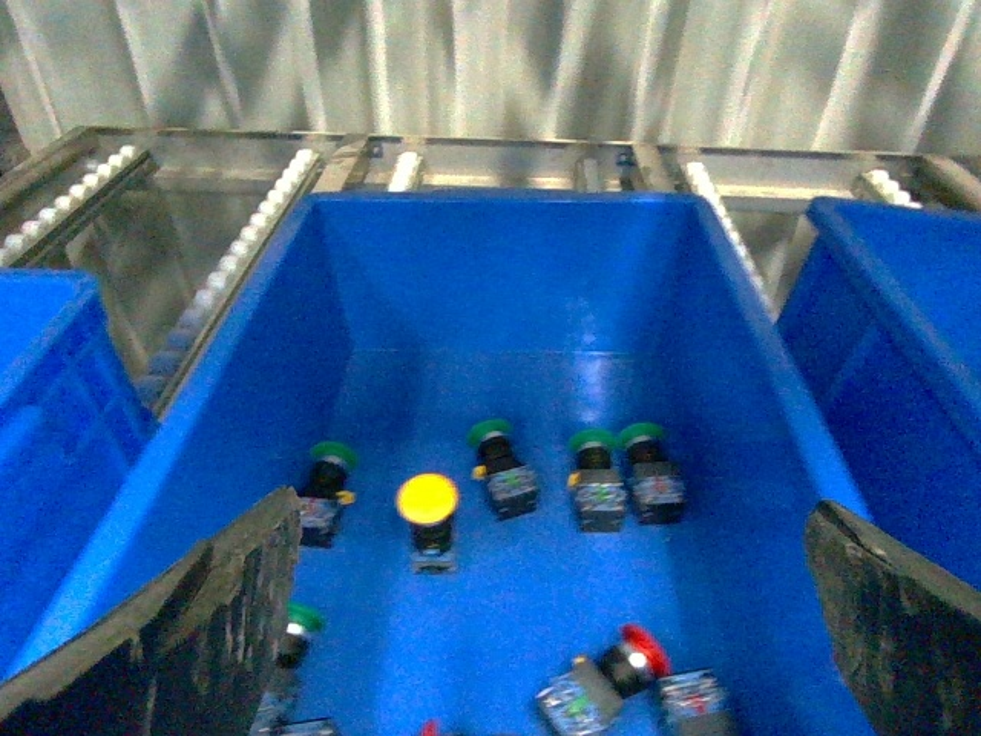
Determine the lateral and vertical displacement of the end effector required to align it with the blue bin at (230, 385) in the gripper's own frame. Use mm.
Aligning the claw with the blue bin at (230, 385) in the gripper's frame takes 170 millimetres to the left and 126 millimetres down.
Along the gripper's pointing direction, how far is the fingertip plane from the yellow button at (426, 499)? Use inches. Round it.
10 inches along the approach axis.
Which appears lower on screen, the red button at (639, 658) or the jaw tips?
The red button at (639, 658) is lower in the camera image.
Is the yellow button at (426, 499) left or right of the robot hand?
Left, judging by the image.
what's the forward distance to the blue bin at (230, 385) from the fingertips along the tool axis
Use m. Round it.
I'd say 0.25 metres.
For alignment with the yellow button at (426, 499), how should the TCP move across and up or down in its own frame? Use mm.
Aligning the claw with the yellow button at (426, 499) in the gripper frame takes 54 millimetres to the left and 229 millimetres down.
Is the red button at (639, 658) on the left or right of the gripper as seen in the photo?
The red button at (639, 658)? right.
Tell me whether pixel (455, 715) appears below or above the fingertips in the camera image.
Pixel (455, 715) appears below the fingertips in the camera image.
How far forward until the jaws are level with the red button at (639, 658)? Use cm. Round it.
Estimated 16 centimetres.
